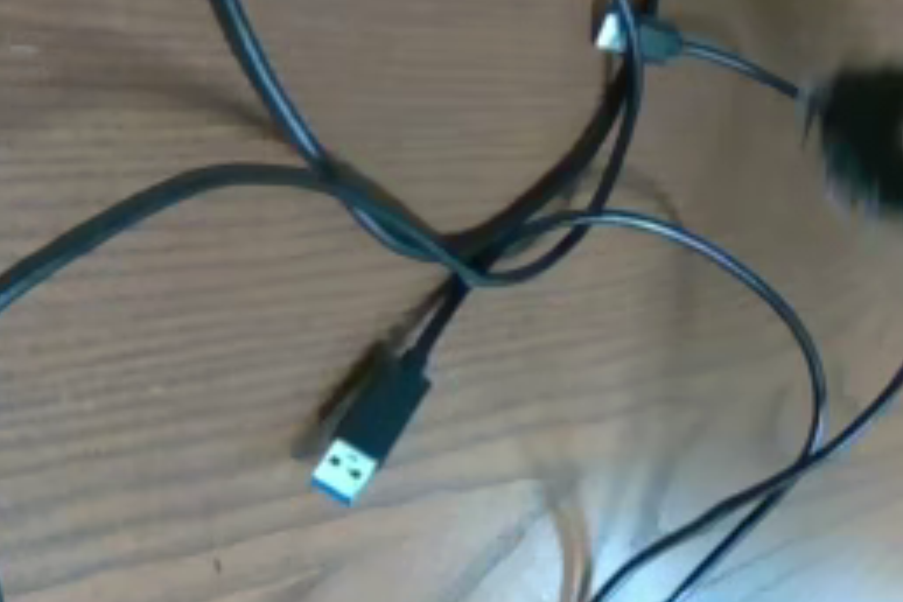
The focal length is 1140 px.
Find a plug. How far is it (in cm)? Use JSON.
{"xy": [386, 390], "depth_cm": 29.3}
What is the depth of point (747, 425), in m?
0.480
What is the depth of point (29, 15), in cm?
21.8
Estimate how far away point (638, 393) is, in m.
0.407
